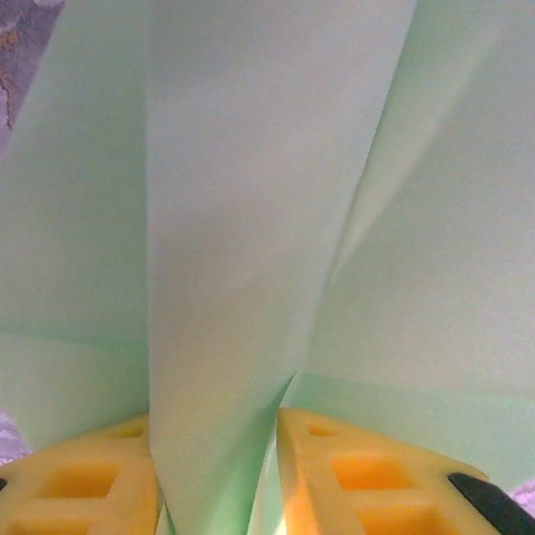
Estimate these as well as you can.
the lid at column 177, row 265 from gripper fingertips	Lid not visible
folded paper in view	Yes
